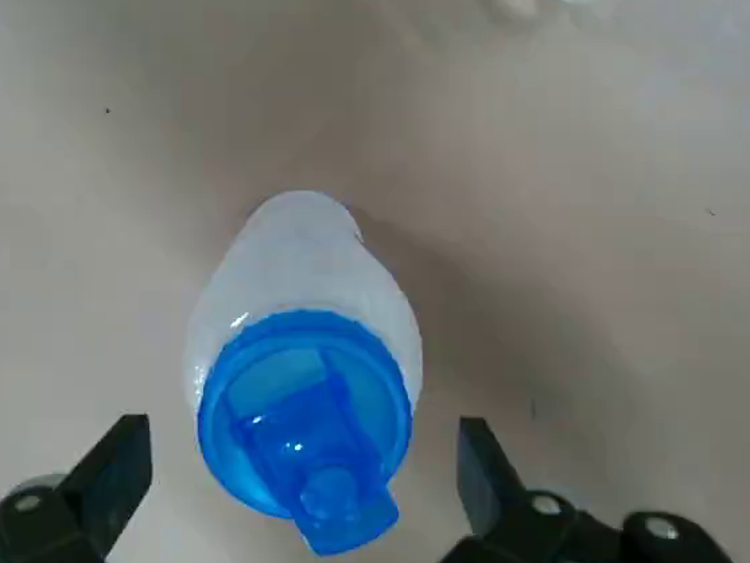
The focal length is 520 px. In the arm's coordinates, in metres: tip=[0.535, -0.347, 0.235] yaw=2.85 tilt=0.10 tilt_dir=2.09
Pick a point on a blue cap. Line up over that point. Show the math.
Blue cap: pixel (303, 415)
Going straight down, the gripper lands at: (307, 424)
Error right in the picture ≈ -0.001 m
Error up in the picture ≈ 0.010 m
Picture right, in the arm's axes = (cos(yaw), sin(yaw)) = (cos(2.85), sin(2.85)) = (-0.958, 0.287)
Picture up, in the arm's axes = (-sin(yaw), cos(yaw)) = (-0.287, -0.958)
Move = error right × picture right + error up × picture up = -0.001 × (-0.958, 0.287) + 0.010 × (-0.287, -0.958) = (-0.002, -0.010) m
Target = tip + move = (0.535, -0.347) + (-0.002, -0.010) = (0.533, -0.357) m
Distance to move = √((-0.002)² + (-0.010)²) = 0.010 m
Lined up before moving (within 0.02 m)? 0.010 < 0.02, so yes
